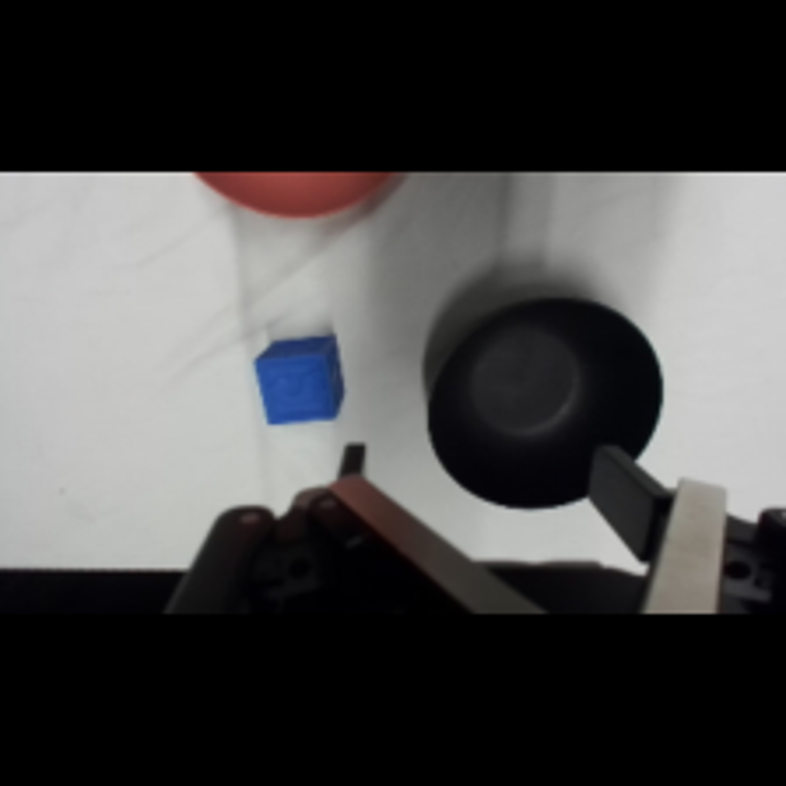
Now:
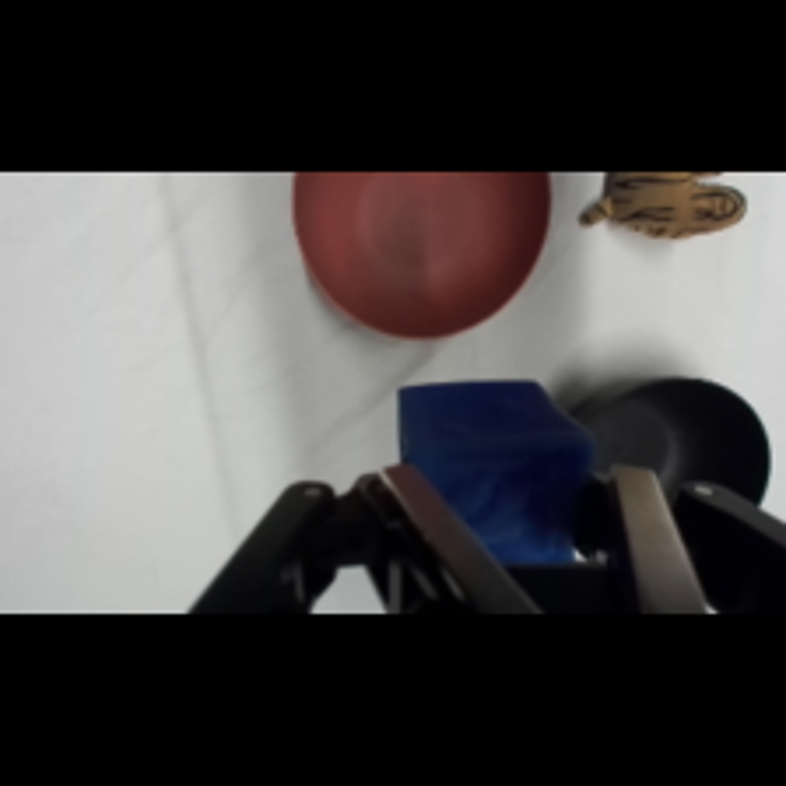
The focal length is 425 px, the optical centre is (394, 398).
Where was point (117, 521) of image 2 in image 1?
out of view
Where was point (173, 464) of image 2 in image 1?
[50, 338]
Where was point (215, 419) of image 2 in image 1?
[91, 293]
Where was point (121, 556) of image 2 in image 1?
[3, 426]
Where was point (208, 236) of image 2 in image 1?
out of view
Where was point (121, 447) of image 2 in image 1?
out of view
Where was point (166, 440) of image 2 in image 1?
[40, 310]
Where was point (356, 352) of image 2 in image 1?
[241, 236]
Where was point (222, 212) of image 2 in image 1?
out of view
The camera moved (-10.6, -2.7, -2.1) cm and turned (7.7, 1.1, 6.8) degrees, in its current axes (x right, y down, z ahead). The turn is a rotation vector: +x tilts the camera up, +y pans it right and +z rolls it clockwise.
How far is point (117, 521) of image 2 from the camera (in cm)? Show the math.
Match in image 1: out of view, so can't triangulate
Depth by eye ~ 39.4 cm
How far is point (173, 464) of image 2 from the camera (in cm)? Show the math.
Match in image 1: (50, 338)
Lens distortion: small
Without the rotation = (50, 338) rotated by (-7.7, -1.1, -6.8) degrees = (36, 437)
Shift in x = 36 - 173 = -137 px
Pixels from centre = 36 - 394 = -358 px
Depth = (focal length * move right - pixels from centre * move ahead) / shift = (425 * (-10.6) - (-358) * (-2.1)) / (-137) = (-4505 - 751.8) / (-137) = -5256.8 / (-137) = 38.4 cm
